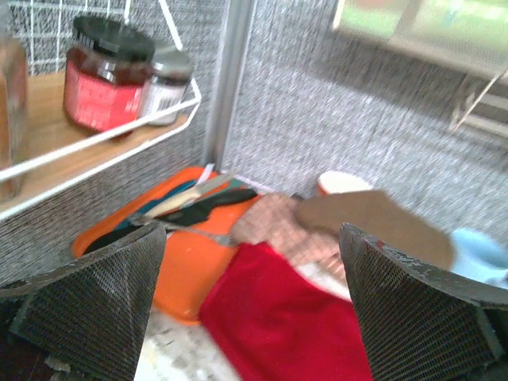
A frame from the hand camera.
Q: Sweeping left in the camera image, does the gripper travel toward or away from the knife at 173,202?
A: toward
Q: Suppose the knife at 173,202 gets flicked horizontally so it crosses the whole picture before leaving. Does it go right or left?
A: right
